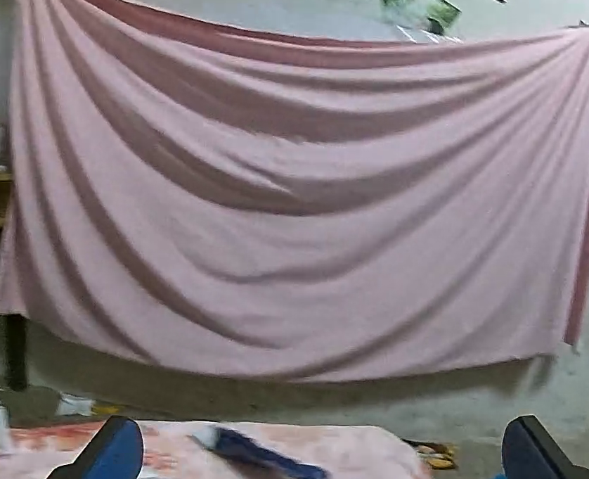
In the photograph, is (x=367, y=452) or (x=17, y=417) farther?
(x=17, y=417)

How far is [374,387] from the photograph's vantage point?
124.1cm

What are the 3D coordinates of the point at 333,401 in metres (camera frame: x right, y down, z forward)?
(0.117, 0.491, 1.242)

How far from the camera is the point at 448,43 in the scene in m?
1.10

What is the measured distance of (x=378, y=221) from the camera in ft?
3.75

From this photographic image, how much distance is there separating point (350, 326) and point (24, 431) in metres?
0.90

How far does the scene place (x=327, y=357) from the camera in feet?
3.67

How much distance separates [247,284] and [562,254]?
3.055 ft

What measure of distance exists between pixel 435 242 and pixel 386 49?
551 mm

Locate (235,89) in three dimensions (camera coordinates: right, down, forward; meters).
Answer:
(-0.157, -0.395, 1.083)

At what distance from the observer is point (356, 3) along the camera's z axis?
1.12 meters

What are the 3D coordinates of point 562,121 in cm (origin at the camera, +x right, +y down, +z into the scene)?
(80.8, -39.1, 111.0)

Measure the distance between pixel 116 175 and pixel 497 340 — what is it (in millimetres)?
1168

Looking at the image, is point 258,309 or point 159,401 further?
point 159,401

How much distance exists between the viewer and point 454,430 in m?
1.26

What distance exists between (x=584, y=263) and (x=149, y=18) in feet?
4.77

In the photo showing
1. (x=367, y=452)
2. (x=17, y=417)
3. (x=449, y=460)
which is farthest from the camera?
(x=449, y=460)

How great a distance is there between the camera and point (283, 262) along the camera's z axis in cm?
113.1

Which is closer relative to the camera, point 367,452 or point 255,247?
point 367,452

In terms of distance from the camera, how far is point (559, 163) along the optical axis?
1.11 m

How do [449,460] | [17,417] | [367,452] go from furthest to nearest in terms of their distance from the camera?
[449,460] → [17,417] → [367,452]

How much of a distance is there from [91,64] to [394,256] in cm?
100.3

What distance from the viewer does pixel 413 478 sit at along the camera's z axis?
360mm
